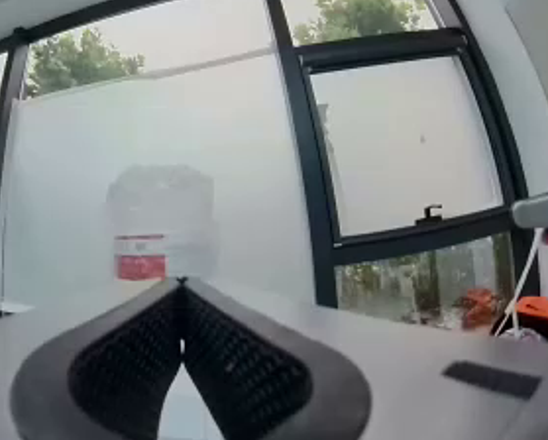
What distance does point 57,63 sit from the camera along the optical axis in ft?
3.99

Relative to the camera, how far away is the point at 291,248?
1.22 metres

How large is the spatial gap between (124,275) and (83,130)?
1.01m

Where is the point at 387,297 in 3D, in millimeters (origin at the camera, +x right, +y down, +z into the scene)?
(467, 321, 1288)

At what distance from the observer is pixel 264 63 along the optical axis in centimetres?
123.5

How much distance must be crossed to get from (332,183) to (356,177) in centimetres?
10.4

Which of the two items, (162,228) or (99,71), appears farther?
(99,71)

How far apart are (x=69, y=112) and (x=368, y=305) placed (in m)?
1.66

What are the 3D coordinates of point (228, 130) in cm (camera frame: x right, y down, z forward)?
(-18.1, -37.6, 122.1)

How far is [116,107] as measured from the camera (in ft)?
3.97

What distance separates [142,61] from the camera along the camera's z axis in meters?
1.23

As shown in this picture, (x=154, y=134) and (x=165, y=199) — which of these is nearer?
(x=165, y=199)

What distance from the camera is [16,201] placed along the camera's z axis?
1.19m

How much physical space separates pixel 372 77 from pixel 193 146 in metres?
0.84

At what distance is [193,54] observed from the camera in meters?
1.24

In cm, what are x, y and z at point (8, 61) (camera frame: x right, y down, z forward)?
(-152.8, -87.8, 109.7)

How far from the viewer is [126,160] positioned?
1.21m

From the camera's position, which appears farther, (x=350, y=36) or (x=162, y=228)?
(x=350, y=36)

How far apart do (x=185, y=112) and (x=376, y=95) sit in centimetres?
83.5

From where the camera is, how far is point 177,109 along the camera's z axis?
1218 millimetres

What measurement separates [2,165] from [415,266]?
206.8 cm
